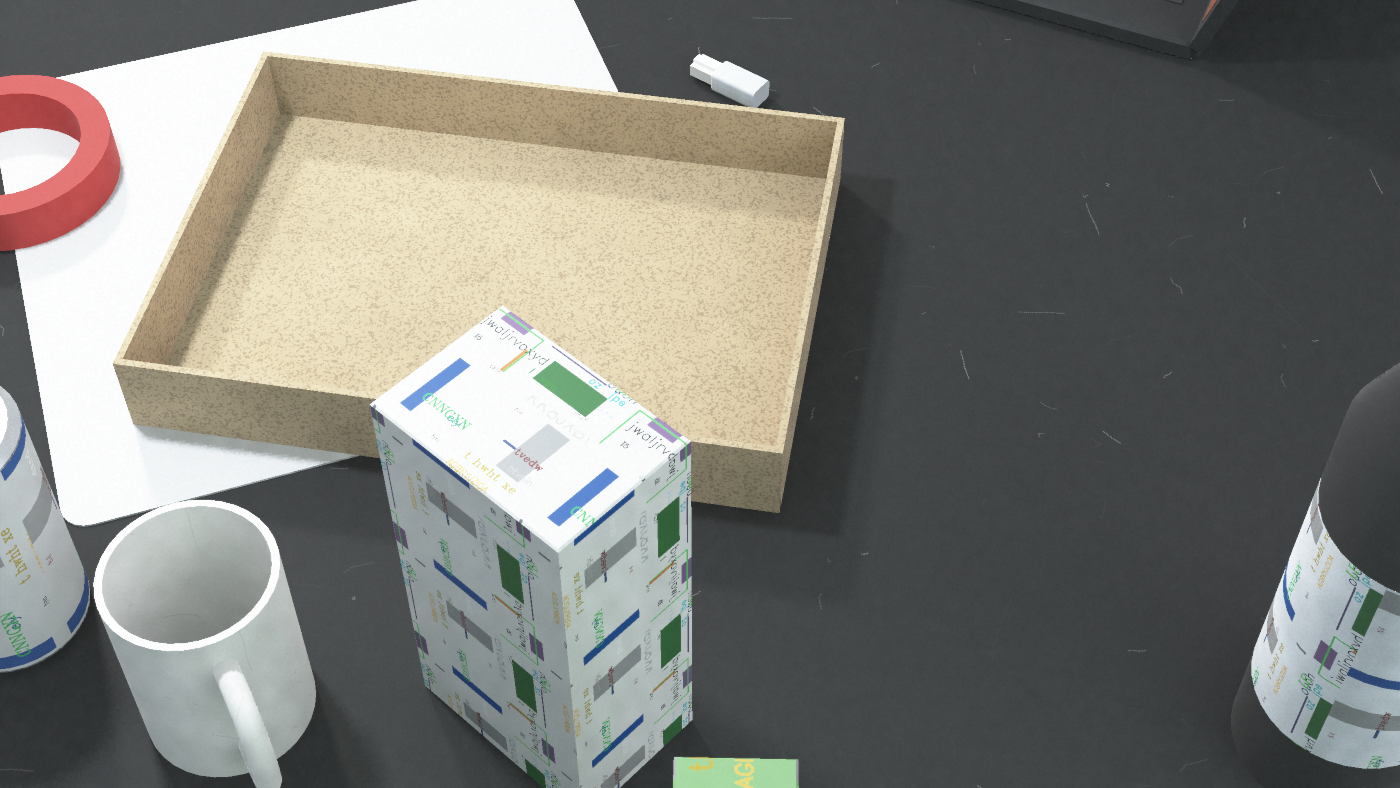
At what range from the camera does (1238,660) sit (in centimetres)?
83.0

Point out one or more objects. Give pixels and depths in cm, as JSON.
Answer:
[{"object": "mug", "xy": [198, 597], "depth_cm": 81.0}, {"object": "box", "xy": [543, 552], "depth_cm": 65.1}]

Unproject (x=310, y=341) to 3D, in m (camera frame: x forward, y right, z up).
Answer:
(0.940, -0.185, 0.025)

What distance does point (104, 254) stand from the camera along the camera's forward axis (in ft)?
3.22

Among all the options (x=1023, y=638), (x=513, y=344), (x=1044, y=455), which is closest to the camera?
(x=513, y=344)

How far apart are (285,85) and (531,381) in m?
0.40

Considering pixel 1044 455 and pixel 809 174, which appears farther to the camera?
pixel 809 174

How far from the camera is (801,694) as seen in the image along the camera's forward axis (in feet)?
2.69

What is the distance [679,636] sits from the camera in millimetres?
755

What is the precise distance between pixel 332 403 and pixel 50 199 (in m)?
0.21

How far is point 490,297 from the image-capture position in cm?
95.9

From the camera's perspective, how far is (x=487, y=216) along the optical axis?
3.263 ft

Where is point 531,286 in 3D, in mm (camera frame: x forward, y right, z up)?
(963, -82, 52)

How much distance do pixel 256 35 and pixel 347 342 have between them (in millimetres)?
241

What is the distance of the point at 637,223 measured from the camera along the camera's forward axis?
3.253ft

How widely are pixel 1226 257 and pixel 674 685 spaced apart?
1.264ft

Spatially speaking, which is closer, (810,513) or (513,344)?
(513,344)

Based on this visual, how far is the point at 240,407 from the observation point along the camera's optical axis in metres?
0.89
